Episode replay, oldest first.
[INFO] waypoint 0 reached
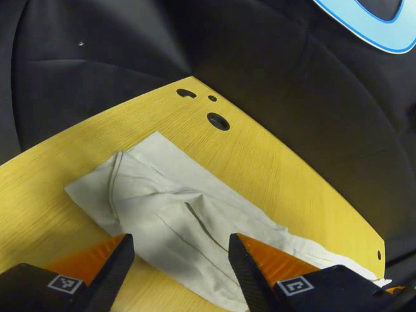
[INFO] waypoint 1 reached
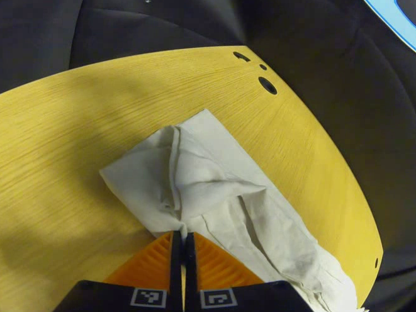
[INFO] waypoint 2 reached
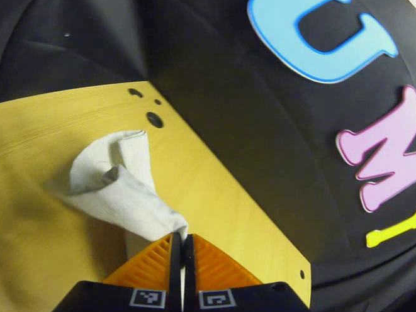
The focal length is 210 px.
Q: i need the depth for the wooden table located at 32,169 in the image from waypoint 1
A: The depth is 0.105 m.
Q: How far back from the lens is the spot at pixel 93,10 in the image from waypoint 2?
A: Roughly 0.367 m from the viewpoint.
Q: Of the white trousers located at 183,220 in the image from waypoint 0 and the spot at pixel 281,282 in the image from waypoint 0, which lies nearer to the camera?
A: The spot at pixel 281,282 in the image from waypoint 0 sits closer.
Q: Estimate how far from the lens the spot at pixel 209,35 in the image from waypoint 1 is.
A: About 0.498 m from the camera.
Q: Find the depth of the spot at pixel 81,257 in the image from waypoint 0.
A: It's roughly 0.085 m from the lens.
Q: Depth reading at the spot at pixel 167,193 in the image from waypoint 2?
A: Estimated at 0.373 m.
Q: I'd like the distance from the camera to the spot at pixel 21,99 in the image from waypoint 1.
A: About 0.115 m.
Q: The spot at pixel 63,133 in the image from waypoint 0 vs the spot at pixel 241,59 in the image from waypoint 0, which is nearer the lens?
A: The spot at pixel 63,133 in the image from waypoint 0 sits closer.
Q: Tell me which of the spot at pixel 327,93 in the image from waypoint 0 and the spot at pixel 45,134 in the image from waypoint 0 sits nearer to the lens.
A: The spot at pixel 327,93 in the image from waypoint 0 is closer to the camera.
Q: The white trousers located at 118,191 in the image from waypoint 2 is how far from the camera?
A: I'd estimate 0.132 m.
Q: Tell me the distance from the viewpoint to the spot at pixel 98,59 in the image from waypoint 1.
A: Roughly 0.461 m.
